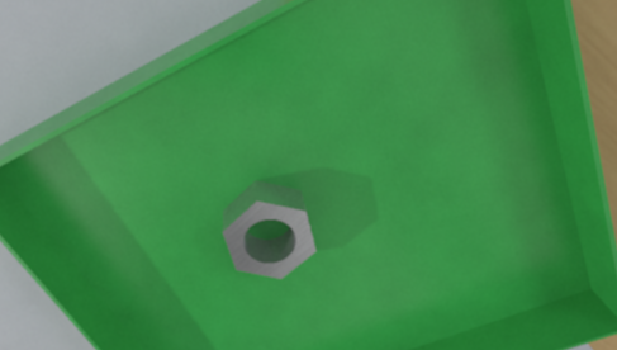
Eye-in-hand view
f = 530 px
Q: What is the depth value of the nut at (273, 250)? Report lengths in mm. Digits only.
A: 257
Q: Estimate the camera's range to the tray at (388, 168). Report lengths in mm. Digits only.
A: 257
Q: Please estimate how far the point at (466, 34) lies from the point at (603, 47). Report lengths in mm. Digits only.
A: 59
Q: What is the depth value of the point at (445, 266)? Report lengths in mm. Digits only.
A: 286
